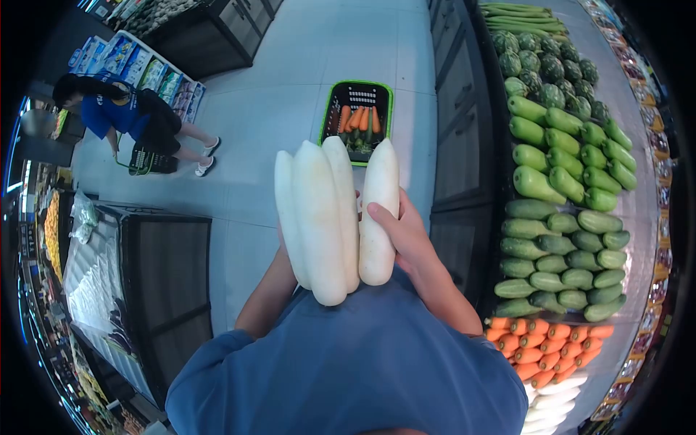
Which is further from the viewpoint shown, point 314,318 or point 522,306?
point 522,306

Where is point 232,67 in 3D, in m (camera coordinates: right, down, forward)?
(-1.203, -1.577, 1.739)

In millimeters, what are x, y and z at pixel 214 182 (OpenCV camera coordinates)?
(-1155, -298, 1696)

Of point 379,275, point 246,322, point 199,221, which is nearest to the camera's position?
point 379,275

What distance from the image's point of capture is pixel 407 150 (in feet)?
5.053

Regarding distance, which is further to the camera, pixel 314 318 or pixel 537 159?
pixel 537 159

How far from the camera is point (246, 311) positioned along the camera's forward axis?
40.1 cm

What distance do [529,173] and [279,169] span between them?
64.6 cm

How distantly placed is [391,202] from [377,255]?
84 mm

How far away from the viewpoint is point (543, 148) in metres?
0.467

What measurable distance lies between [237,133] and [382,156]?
1776 mm

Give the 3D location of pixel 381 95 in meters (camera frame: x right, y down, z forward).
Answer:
(0.209, -0.733, 1.193)

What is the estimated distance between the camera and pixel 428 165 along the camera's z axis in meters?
1.468

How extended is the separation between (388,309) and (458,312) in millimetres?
140

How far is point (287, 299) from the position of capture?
416 mm

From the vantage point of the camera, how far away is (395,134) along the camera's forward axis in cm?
156.6

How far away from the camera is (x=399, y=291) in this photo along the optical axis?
0.391 meters

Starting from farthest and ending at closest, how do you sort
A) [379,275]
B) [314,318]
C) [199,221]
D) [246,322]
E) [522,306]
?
[199,221] → [522,306] → [246,322] → [379,275] → [314,318]

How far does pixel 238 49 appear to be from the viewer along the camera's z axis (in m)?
1.520

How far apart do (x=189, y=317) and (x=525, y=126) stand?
2.397 metres

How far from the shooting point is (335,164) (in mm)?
369

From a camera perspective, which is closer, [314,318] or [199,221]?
[314,318]

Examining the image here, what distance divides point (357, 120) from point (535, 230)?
3.820 ft
